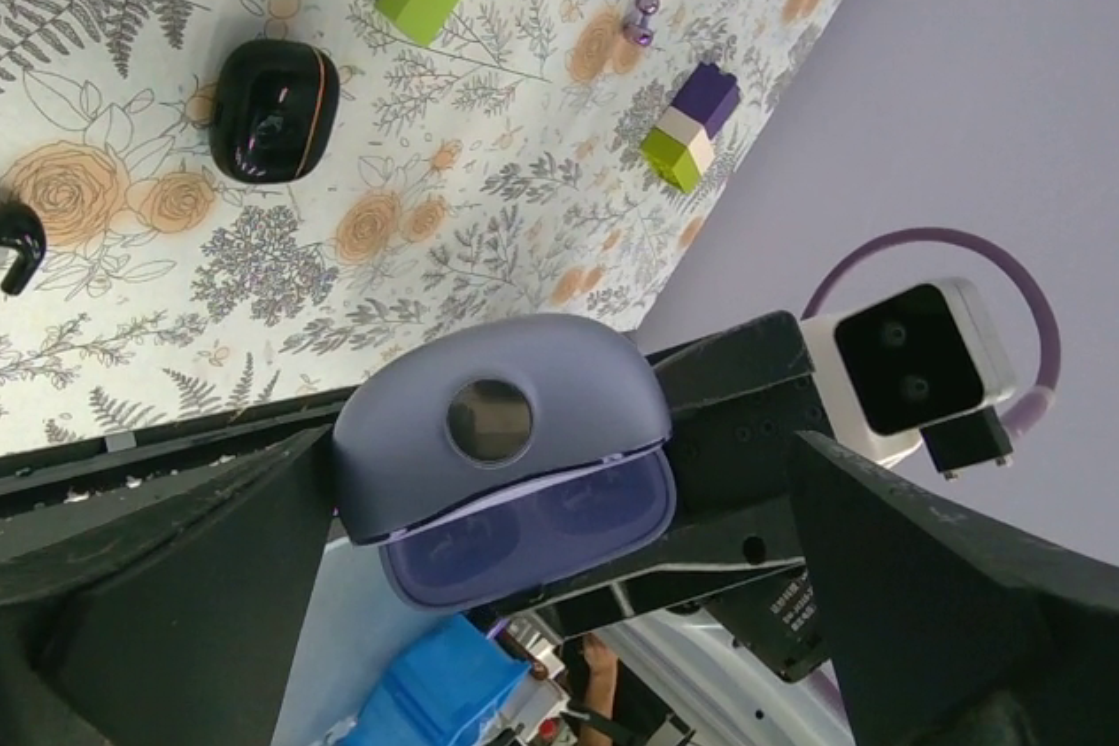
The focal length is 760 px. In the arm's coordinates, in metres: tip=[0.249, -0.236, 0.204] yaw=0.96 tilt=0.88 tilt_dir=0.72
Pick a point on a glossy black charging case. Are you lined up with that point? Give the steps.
Glossy black charging case: at (277, 80)
Spot straight below the gripper: (43, 15)
Error right in the image ≈ 0.046 m
Error up in the image ≈ -0.043 m
Image right, in the arm's axes = (cos(yaw), sin(yaw)) = (cos(0.96), sin(0.96)) = (0.574, 0.819)
Image up, in the arm's axes = (-sin(yaw), cos(yaw)) = (-0.819, 0.574)
Move = error right · image right + error up · image up = 0.046 · (0.574, 0.819) + (-0.043) · (-0.819, 0.574) = (0.062, 0.013) m
Goal = tip + move = (0.249, -0.236) + (0.062, 0.013) = (0.311, -0.223) m
Distance to move = √(0.062² + 0.013²) = 0.063 m
Lined up (within 0.02 m)? 0.063 ≥ 0.02, so no
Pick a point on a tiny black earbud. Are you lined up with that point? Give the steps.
Tiny black earbud: at (16, 231)
Spot straight below the gripper: (43, 15)
Error right in the image ≈ -0.045 m
Error up in the image ≈ -0.044 m
Image right, in the arm's axes = (cos(yaw), sin(yaw)) = (cos(0.96), sin(0.96)) = (0.574, 0.819)
Image up, in the arm's axes = (-sin(yaw), cos(yaw)) = (-0.819, 0.574)
Move = error right · image right + error up · image up = -0.045 · (0.574, 0.819) + (-0.044) · (-0.819, 0.574) = (0.010, -0.062) m
Goal = tip + move = (0.249, -0.236) + (0.010, -0.062) = (0.259, -0.298) m
Distance to move = √(0.010² + (-0.062)²) = 0.063 m
Lined up (within 0.02 m)? 0.063 ≥ 0.02, so no
